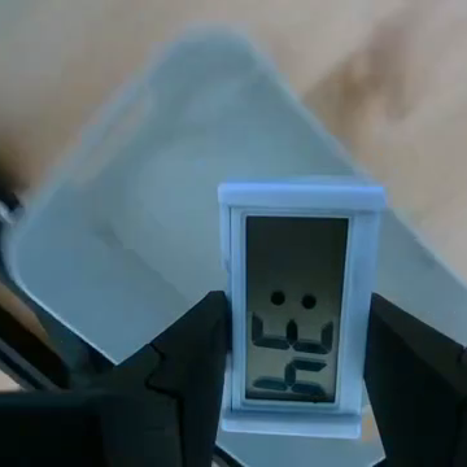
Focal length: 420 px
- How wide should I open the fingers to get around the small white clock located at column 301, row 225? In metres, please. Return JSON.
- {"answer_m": 0.031}
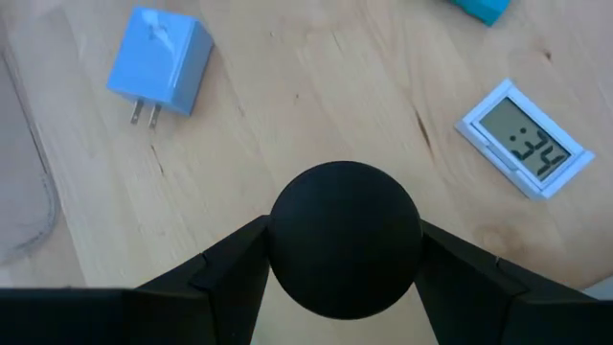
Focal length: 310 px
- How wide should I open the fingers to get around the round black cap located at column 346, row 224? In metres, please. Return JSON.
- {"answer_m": 0.044}
